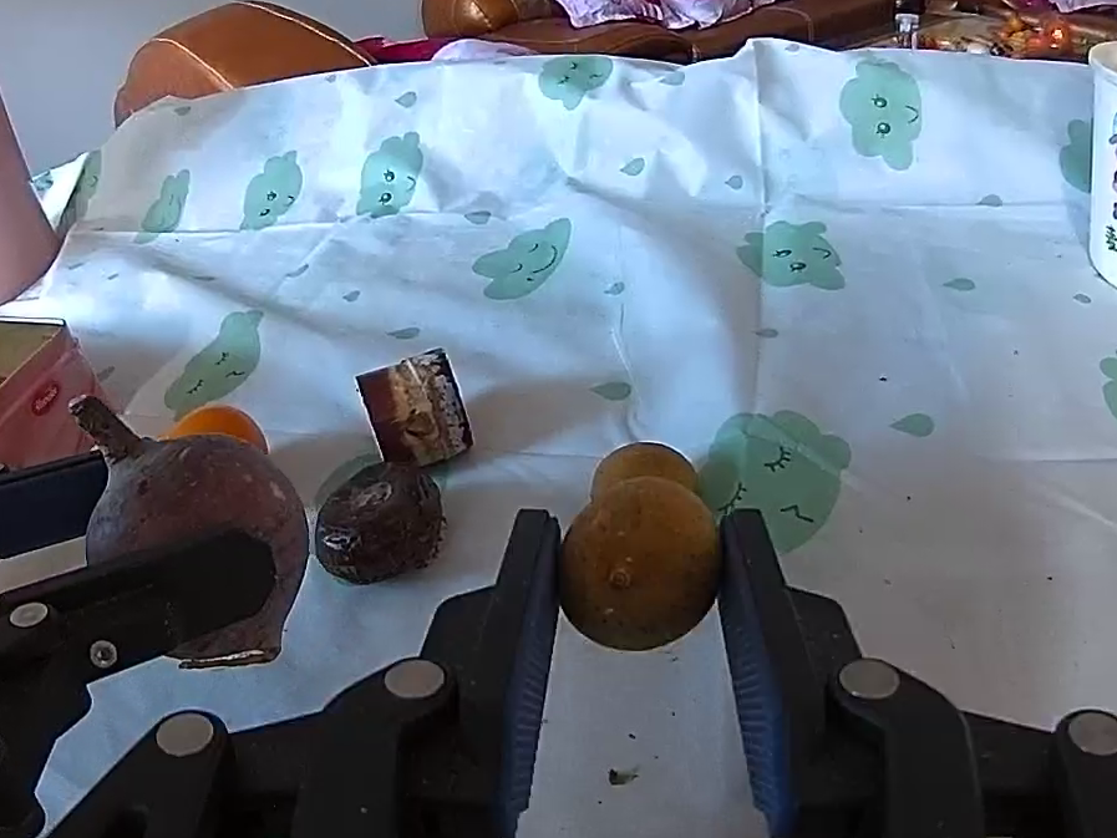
(1) If the white cloth near (950,532) were knocked straight sideways toward the farther of the photo's left and right edges, which edge would it head for, left or right?
Solution: left
(2) Hooking the white cloth near (950,532) and towing it leftward across the picture would take it which way, toward the centre or away from the centre?
Solution: toward the centre
